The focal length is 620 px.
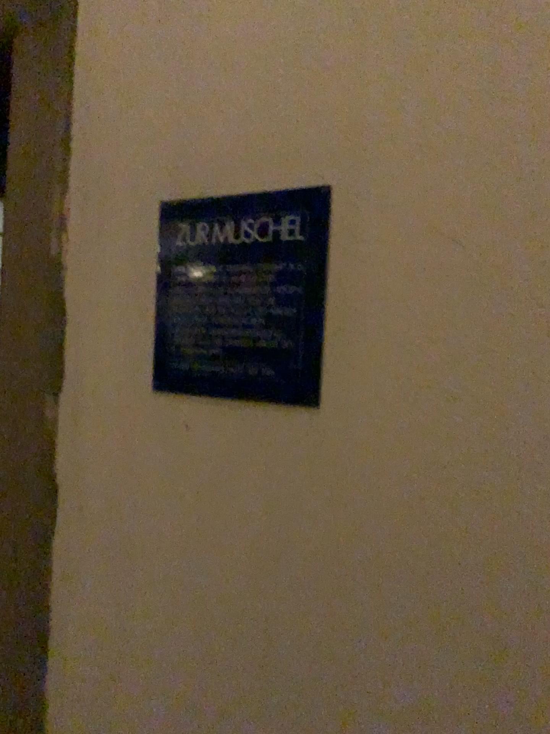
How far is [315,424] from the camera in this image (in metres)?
0.78

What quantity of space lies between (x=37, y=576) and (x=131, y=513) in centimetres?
30

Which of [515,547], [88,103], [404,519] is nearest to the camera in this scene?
[515,547]

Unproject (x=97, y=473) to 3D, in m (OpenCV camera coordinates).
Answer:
(-0.28, 0.18, 0.97)

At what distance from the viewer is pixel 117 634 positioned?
3.11 feet

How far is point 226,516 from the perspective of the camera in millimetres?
847

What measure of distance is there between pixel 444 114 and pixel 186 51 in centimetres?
41

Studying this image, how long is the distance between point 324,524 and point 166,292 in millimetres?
399

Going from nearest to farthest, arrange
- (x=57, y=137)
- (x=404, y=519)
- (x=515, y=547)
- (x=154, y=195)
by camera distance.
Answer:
(x=515, y=547)
(x=404, y=519)
(x=154, y=195)
(x=57, y=137)

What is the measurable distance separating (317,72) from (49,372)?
63 cm

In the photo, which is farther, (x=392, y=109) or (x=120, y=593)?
(x=120, y=593)

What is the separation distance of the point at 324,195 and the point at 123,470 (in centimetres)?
51

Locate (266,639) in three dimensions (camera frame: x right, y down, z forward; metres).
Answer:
(-0.01, 0.37, 0.81)

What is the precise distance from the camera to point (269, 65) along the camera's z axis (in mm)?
820

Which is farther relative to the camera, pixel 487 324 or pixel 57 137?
pixel 57 137

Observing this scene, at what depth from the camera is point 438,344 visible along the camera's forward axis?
70 centimetres

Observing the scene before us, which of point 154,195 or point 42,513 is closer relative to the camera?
point 154,195

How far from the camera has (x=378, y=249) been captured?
0.74 metres

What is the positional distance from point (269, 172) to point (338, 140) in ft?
0.33

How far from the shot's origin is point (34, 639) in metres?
1.08

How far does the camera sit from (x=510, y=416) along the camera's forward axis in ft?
2.17

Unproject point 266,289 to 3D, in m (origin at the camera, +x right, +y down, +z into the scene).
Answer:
(-0.01, -0.09, 0.81)

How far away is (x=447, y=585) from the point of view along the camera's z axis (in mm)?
690
